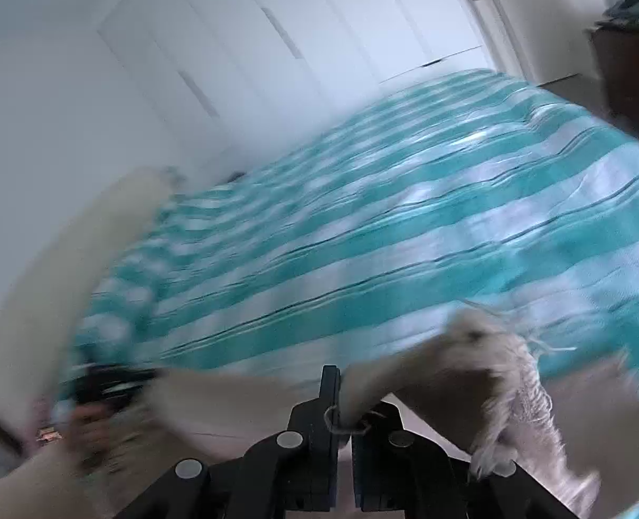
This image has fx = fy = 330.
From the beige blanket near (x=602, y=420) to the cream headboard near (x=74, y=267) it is 166.7 cm.
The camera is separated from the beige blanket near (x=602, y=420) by 16.4 cm.
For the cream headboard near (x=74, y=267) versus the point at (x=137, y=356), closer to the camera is the point at (x=137, y=356).
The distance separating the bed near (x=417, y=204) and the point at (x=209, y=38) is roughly 213.6 cm.
